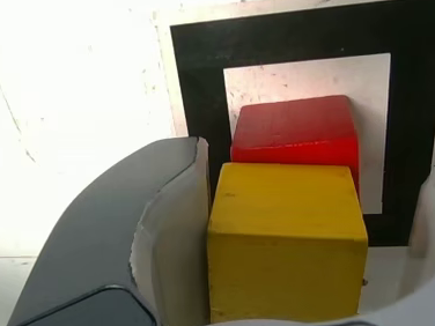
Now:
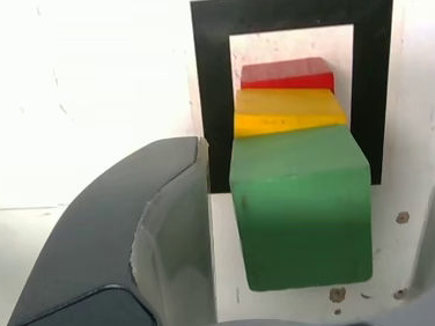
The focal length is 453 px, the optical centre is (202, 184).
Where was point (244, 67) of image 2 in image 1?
[244, 108]
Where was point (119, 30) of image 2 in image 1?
[84, 63]
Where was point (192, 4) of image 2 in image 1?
[173, 28]
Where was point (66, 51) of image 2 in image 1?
[23, 88]
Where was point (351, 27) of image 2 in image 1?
[387, 57]
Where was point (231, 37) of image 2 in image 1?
[227, 70]
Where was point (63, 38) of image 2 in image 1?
[18, 73]
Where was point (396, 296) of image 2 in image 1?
out of view
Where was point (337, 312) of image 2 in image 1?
out of view
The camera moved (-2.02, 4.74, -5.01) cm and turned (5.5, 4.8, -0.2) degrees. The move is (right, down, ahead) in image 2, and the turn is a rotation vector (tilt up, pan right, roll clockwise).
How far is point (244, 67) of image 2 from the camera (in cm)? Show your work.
In image 1: (244, 108)
Lens distortion: small
Corrected for the turn = (244, 108) rotated by (-5.5, -4.8, 0.2) degrees = (206, 152)
Disparity in y = 152 - 67 = 85 px
Pixels from centre = 152 - 184 = -32 px
Depth = (focal length * move down - pixels from centre * move ahead) / disparity = (453 * 4.74 - (-32) * (-5.01)) / 85 = (2147.22 - 160.32) / 85 = 1986.9 / 85 = 23.4 cm
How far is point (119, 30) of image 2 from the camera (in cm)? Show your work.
In image 1: (84, 63)
Lens distortion: small
Corrected for the turn = (84, 63) rotated by (-5.5, -4.8, 0.2) degrees = (46, 106)
Disparity in y = 106 - 30 = 76 px
Pixels from centre = 106 - 184 = -78 px
Depth = (focal length * move down - pixels from centre * move ahead) / disparity = (453 * 4.74 - (-78) * (-5.01)) / 76 = (2147.22 - 390.78) / 76 = 1756.44 / 76 = 23.1 cm
